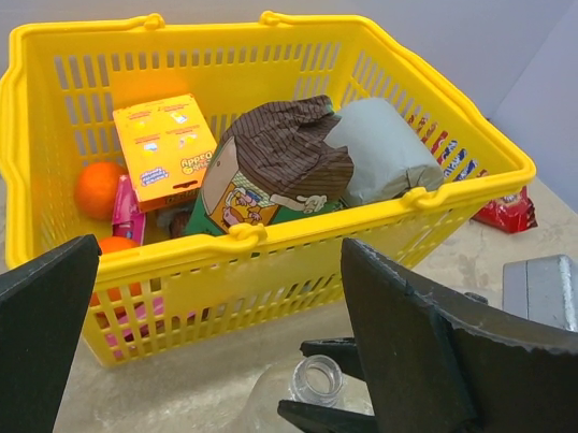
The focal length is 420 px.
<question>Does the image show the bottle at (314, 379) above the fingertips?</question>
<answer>no</answer>
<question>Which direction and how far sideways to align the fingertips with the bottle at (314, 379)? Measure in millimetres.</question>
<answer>right by 57</answer>
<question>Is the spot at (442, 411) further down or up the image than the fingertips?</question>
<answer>down</answer>
